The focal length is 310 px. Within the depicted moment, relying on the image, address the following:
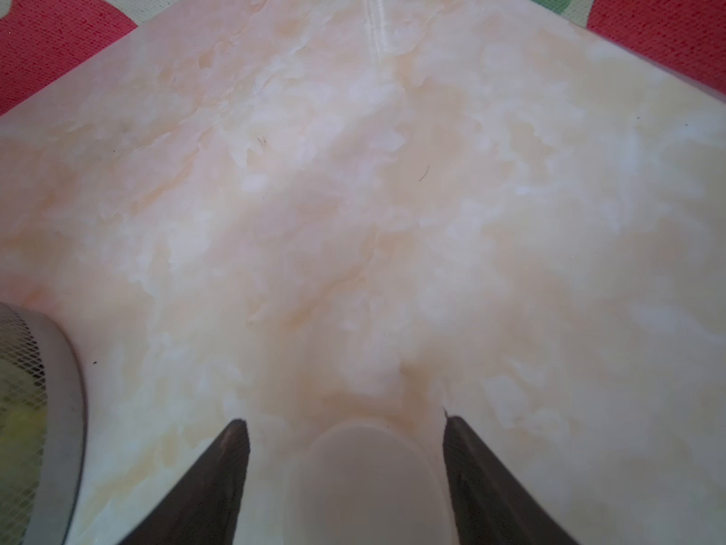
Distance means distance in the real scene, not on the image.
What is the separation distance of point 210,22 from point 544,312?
1.083 ft

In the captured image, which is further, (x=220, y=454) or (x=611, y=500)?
(x=611, y=500)

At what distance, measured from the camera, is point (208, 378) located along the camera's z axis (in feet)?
0.458

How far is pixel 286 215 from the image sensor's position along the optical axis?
0.167 m

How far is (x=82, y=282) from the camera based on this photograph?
0.172 metres

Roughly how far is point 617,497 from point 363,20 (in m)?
0.279

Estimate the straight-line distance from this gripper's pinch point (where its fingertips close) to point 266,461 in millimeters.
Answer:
49

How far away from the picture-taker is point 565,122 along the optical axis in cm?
16.3

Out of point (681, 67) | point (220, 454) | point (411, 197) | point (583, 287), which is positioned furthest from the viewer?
point (681, 67)

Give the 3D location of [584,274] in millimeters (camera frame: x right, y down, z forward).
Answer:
(92, 0, 134)

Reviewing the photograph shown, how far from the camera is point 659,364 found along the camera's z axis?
0.119 meters

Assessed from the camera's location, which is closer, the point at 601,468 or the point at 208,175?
the point at 601,468

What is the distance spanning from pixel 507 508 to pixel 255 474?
0.096 m

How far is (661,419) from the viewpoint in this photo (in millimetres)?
113

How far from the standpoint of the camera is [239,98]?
0.210 metres

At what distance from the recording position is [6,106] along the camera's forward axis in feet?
0.922

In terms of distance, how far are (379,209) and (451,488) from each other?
4.49 inches

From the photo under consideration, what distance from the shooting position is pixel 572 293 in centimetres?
13.2

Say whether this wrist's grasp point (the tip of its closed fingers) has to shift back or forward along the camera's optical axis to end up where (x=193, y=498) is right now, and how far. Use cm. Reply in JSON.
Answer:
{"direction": "back", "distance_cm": 3.1}

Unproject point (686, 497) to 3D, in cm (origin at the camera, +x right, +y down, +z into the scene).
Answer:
(10.1, 6.6, 10.5)

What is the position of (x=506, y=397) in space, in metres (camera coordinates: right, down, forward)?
(0.054, 0.044, 0.121)

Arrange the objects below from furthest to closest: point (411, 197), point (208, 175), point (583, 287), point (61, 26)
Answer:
point (61, 26)
point (208, 175)
point (411, 197)
point (583, 287)

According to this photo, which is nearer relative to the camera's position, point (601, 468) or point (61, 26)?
point (601, 468)

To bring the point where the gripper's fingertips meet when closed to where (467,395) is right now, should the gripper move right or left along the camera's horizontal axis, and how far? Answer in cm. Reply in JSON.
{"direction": "right", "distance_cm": 4.6}

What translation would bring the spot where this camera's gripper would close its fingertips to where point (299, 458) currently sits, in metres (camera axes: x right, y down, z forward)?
(-0.020, 0.022, 0.026)

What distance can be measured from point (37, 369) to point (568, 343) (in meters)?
0.228

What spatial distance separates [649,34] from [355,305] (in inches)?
10.93
